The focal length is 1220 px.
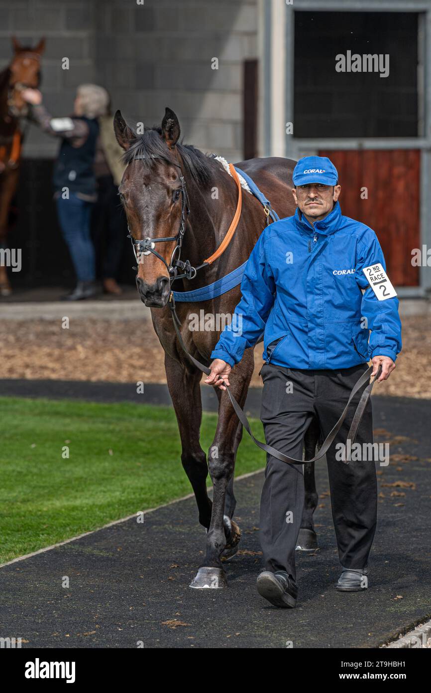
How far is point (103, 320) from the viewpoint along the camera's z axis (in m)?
15.7

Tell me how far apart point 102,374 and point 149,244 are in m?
7.06

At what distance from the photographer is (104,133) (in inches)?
680

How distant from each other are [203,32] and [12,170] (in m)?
3.75

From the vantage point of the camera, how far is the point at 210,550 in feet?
19.2

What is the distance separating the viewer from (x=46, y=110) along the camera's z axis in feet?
53.8

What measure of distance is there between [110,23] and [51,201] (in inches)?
111

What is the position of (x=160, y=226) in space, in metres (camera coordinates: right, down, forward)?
(-0.25, -0.55, 5.56)

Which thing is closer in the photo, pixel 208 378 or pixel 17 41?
pixel 208 378

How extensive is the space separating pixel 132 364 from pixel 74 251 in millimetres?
3295

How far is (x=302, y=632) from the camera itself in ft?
16.5

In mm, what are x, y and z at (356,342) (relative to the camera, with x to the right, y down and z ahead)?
(631, -17, 5457)

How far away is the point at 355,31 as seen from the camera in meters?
15.5

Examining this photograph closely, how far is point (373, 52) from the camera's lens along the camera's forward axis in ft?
51.4

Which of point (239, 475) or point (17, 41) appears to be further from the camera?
point (17, 41)

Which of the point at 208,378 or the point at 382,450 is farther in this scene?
the point at 382,450

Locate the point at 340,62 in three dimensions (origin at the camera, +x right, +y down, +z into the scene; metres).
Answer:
(1.56, -3.55, 15.29)

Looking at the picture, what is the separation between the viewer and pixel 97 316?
15.9 meters

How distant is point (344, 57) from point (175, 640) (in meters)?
11.7

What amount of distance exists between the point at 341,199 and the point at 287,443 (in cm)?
1081

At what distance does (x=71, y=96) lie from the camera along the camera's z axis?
18594mm
